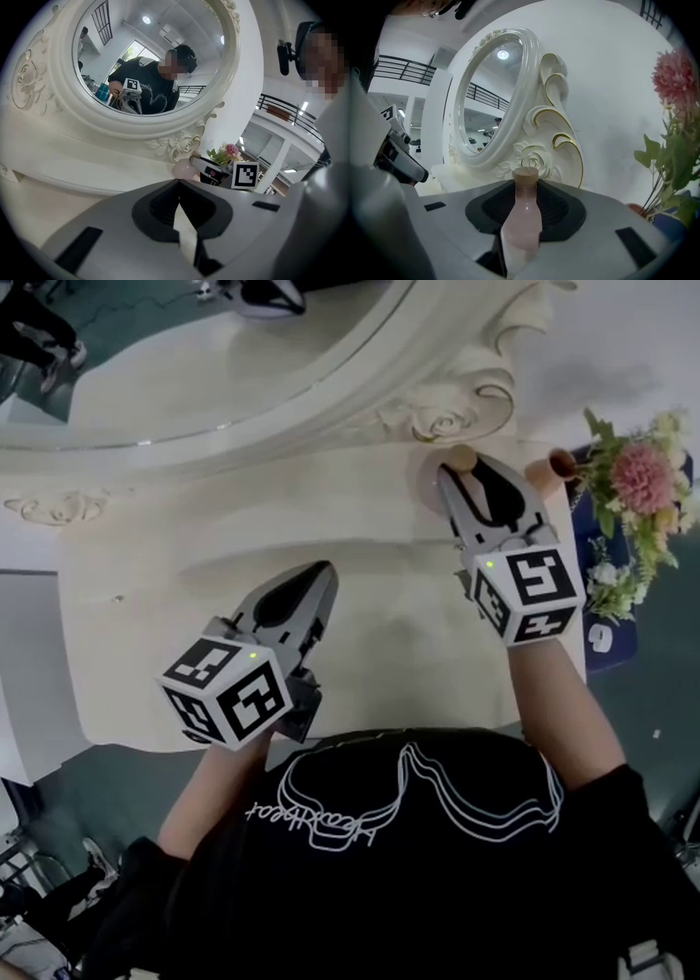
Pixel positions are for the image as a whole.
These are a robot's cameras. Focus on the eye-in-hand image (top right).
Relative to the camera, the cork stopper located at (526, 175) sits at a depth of 94 mm.
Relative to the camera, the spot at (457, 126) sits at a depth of 373 mm.
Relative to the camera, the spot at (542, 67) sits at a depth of 136 mm.
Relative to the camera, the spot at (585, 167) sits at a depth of 134 mm.
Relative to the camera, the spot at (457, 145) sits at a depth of 338 mm.
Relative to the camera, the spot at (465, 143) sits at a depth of 345 mm.
